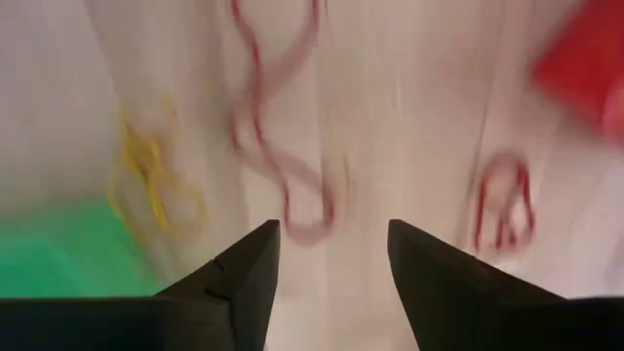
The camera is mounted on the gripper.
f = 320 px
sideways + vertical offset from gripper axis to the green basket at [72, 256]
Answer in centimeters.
14.1cm to the left and 4.5cm down

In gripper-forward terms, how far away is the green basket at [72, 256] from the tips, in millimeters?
48mm

